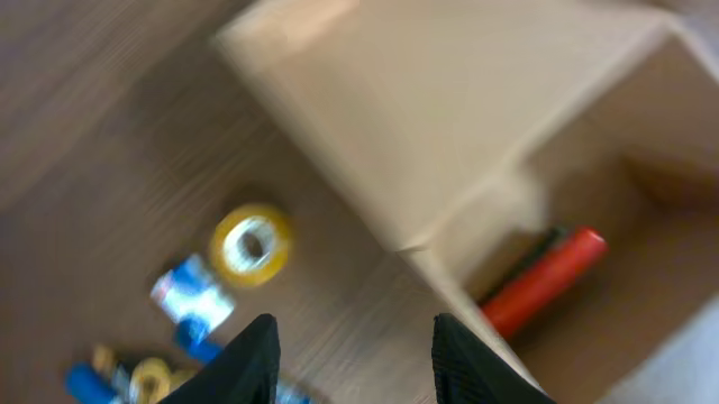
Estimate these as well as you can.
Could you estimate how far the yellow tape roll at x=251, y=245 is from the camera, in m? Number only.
0.271

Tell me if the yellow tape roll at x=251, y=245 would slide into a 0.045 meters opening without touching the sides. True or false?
False.

